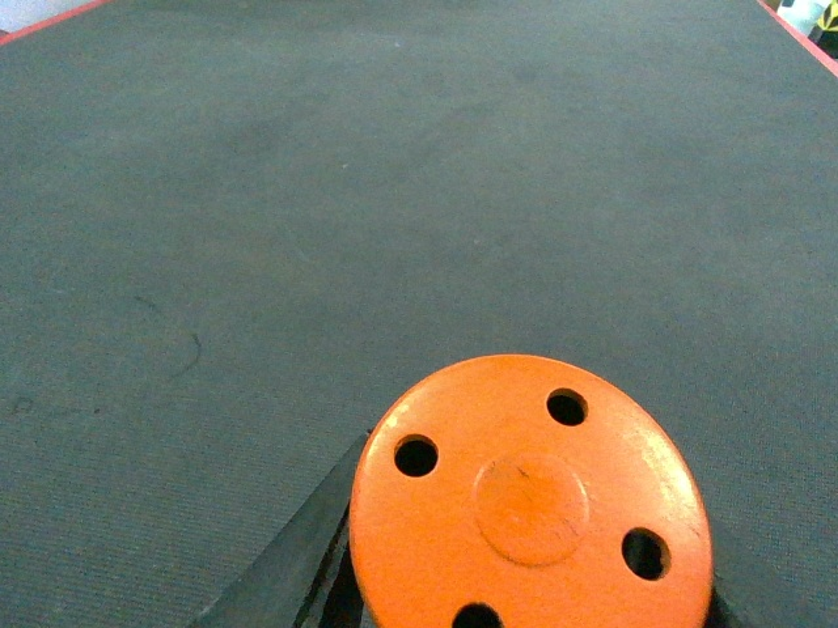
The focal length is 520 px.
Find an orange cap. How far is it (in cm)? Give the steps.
Location: (530, 503)
Opposite edges: (354, 491), (698, 491)
Apparent span = 698 - 354 = 344 px
True span ≈ 4.5 cm
Depth = focal length × true span / apparent span = 520 × 4.5 / 344 = 6.8 cm
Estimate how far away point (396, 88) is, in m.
0.686
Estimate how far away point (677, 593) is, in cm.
6.2
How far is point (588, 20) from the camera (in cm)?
93.2
